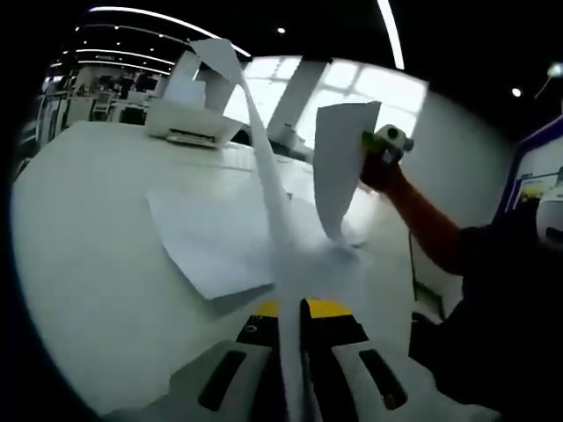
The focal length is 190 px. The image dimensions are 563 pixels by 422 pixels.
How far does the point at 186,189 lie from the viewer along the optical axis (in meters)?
0.293

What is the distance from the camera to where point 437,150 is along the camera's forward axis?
1.848 m

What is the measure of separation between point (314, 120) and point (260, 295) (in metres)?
3.067

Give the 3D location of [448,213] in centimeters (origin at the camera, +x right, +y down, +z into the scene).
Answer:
(197.3, 1.8, 183.4)

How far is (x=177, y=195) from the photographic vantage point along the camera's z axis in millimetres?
262

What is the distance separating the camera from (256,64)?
337.5cm

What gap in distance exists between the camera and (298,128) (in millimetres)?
2917

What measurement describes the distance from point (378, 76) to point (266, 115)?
2.184 m

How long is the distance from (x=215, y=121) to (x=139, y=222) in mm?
664

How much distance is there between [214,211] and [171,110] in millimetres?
537

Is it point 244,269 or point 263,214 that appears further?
point 263,214

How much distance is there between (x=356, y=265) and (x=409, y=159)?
2390 mm

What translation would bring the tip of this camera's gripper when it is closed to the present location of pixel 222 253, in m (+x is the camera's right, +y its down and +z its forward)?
(-0.084, -0.002, 0.075)

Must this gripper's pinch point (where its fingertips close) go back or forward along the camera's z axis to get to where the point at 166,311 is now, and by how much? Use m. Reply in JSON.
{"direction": "back", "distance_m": 0.022}

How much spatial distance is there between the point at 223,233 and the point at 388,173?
378 mm

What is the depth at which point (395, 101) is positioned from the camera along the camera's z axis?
2.080 metres

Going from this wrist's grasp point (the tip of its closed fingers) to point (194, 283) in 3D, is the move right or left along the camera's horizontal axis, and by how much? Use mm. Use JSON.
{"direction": "left", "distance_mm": 90}

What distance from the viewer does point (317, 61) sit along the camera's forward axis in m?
2.603

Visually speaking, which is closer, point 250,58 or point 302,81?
point 302,81

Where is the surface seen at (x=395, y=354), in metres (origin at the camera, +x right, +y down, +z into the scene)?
(0.112, 0.163, 0.142)

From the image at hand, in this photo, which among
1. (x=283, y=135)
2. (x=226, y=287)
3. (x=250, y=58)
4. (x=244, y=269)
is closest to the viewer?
(x=226, y=287)

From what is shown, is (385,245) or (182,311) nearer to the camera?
(182,311)

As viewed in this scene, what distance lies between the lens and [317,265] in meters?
0.263

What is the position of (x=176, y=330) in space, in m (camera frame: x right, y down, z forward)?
(-0.090, 0.088, 0.094)

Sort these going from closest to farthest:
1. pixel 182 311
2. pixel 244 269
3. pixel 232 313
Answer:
pixel 182 311, pixel 232 313, pixel 244 269

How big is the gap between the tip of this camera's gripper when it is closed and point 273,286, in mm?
75

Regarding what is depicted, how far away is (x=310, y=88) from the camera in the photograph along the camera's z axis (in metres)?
2.726
